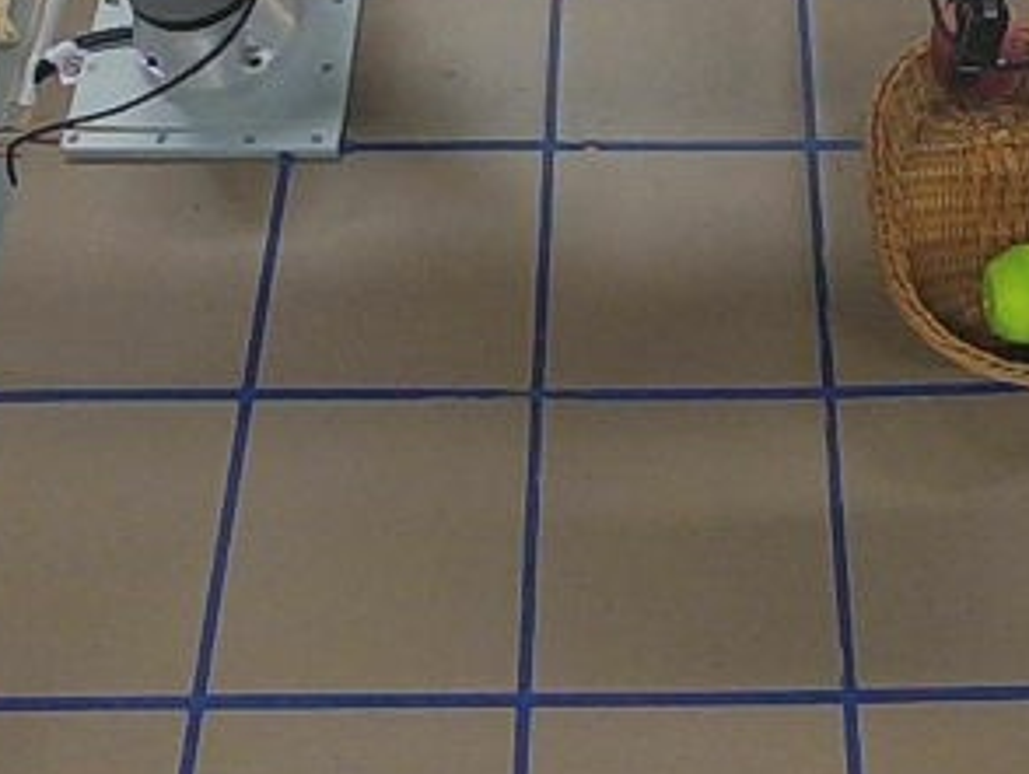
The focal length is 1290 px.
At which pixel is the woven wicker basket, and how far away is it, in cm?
(1023, 229), 111.8 cm
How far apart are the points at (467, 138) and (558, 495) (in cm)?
34.9
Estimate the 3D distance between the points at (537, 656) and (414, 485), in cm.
16.8
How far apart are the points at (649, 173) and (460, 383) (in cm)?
25.5
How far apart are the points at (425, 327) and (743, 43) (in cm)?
40.7
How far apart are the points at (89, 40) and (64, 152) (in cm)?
11.7
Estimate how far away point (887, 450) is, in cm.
103.7
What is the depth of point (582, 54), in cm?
123.7
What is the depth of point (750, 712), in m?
0.942
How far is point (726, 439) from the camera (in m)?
1.046
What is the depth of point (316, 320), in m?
1.099
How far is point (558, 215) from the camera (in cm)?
114.9
